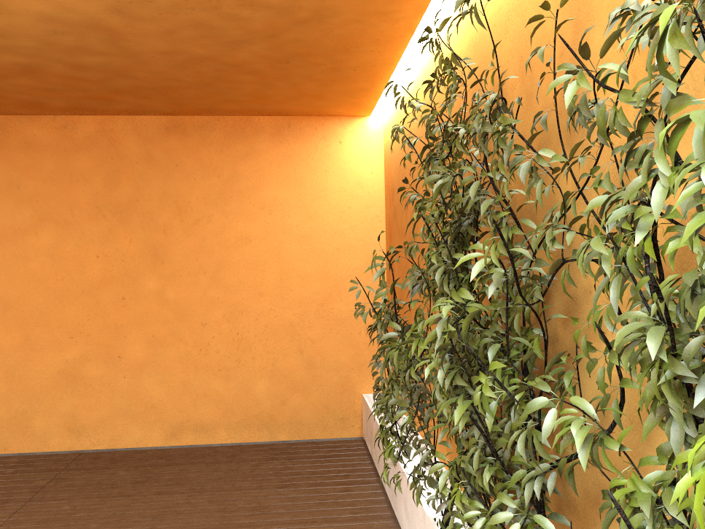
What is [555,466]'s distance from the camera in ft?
5.59

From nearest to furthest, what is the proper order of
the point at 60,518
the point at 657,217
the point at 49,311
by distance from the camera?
1. the point at 657,217
2. the point at 60,518
3. the point at 49,311

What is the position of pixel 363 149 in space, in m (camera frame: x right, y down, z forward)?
(0.10, -1.07, 6.05)

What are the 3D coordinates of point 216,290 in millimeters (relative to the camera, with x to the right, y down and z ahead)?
(-1242, 233, 5933)

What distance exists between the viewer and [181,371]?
19.4ft

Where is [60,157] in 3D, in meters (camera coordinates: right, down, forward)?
(-2.61, -0.96, 5.80)

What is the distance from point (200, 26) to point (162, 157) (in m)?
2.38

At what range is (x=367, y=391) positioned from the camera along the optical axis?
606 cm

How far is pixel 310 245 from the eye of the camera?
6.01 metres

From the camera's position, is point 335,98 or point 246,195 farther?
point 246,195

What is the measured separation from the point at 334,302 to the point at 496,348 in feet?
14.2

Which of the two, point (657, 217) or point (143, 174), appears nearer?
point (657, 217)

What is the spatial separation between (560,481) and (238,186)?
4.41m

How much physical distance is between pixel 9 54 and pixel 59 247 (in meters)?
2.10

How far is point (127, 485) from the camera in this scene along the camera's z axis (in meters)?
4.82

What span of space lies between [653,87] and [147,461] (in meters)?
5.21

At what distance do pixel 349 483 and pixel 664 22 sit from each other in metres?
4.43

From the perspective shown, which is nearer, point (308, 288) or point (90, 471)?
point (90, 471)

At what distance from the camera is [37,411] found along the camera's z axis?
19.0 ft

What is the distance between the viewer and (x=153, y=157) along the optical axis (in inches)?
231

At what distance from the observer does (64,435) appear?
5.81 metres

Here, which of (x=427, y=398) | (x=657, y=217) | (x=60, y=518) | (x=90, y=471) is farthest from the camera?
(x=90, y=471)

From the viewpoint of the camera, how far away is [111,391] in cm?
585
